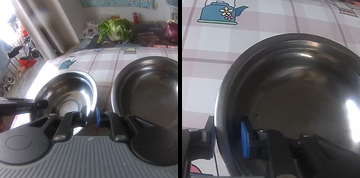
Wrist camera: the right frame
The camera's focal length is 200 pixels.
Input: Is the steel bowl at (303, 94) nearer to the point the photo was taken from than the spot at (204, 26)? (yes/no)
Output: Yes.
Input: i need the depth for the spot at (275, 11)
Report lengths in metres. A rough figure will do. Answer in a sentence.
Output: Measured from the camera, the spot at (275, 11) is 0.28 metres away.
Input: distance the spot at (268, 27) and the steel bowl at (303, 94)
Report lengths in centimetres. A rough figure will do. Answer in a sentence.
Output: A straight line from the spot at (268, 27) to the steel bowl at (303, 94) would be 11 centimetres long.
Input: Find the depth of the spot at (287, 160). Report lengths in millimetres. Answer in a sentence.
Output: Seen from the camera, the spot at (287, 160) lies at a depth of 76 millimetres.
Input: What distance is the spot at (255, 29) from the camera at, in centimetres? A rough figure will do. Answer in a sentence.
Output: In camera coordinates, the spot at (255, 29) has a depth of 25 centimetres.
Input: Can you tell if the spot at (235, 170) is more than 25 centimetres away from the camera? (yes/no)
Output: No.
